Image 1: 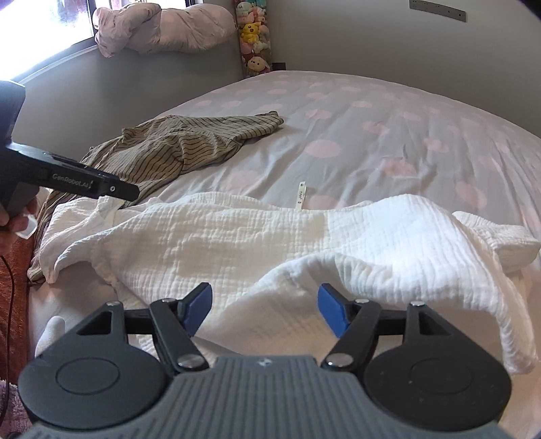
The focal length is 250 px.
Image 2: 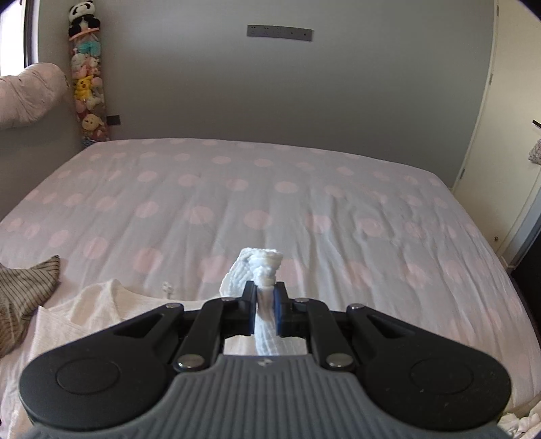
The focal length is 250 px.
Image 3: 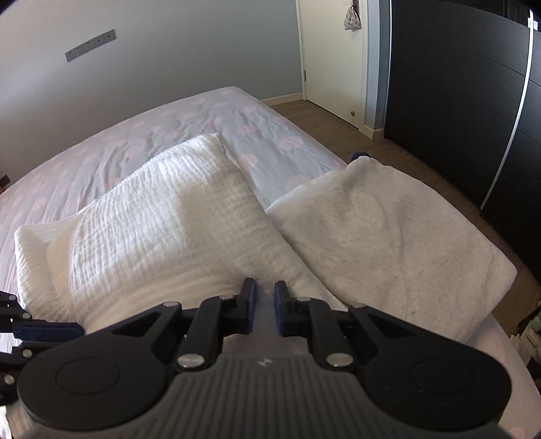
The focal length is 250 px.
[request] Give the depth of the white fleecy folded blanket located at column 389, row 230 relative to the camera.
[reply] 250 millimeters.
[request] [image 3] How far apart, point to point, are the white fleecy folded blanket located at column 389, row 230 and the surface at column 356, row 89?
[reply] 1581 millimeters.
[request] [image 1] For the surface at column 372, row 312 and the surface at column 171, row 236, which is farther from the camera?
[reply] The surface at column 171, row 236.
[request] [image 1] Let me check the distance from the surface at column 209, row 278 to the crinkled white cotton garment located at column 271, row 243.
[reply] 65 millimeters.
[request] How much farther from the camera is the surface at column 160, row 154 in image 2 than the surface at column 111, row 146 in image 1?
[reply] 365 millimeters.
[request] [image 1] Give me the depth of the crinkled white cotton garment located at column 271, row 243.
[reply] 233 millimeters.
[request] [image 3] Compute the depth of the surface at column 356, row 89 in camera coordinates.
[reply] 1433 millimeters.
